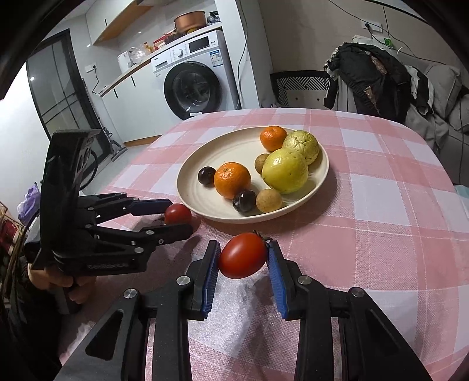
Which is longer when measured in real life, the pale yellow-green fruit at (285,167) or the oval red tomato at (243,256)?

The pale yellow-green fruit.

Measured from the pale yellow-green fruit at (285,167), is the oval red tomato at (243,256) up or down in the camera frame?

Down.

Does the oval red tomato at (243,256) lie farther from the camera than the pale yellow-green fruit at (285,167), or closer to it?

Closer.

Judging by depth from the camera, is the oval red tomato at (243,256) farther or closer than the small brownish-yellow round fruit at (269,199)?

Closer.

